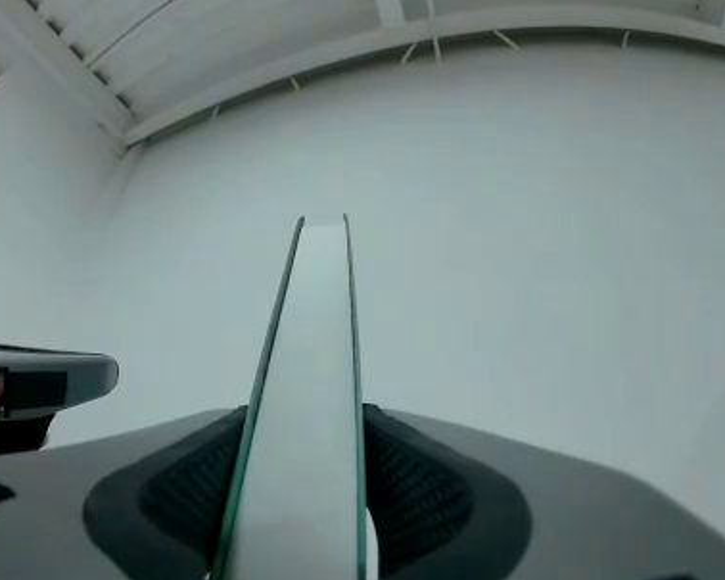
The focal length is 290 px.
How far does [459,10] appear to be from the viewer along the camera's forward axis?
3.080 feet

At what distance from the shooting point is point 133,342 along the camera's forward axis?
2.748ft

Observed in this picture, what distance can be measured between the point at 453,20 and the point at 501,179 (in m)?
0.833

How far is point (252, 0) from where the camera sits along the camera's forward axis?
0.914 meters

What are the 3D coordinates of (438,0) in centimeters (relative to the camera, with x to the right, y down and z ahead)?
(39.4, -125.3, 93.3)

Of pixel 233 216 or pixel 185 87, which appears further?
pixel 185 87

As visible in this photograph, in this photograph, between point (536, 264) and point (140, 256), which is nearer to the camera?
point (536, 264)

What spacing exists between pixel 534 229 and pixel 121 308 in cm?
143.0

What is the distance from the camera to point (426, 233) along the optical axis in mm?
767

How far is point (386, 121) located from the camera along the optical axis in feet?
3.220

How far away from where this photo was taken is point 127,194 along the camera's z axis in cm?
125.8

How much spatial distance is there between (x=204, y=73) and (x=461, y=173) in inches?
59.66

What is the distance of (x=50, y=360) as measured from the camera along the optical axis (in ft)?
0.327

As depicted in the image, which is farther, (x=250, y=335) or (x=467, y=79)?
(x=467, y=79)

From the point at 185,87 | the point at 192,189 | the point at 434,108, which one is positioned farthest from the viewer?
the point at 185,87

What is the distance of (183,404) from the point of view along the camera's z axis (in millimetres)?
715

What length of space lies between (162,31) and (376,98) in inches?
48.78

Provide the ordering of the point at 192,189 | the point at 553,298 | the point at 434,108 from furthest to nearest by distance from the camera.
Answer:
the point at 192,189
the point at 434,108
the point at 553,298

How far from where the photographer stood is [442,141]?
886 mm

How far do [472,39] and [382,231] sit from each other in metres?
1.167

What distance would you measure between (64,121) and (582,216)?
2451mm

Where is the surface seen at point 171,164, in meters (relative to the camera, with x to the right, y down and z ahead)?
(-1.015, -0.671, 1.256)

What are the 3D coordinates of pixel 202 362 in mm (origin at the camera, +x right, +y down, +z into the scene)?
(-458, 220, 756)
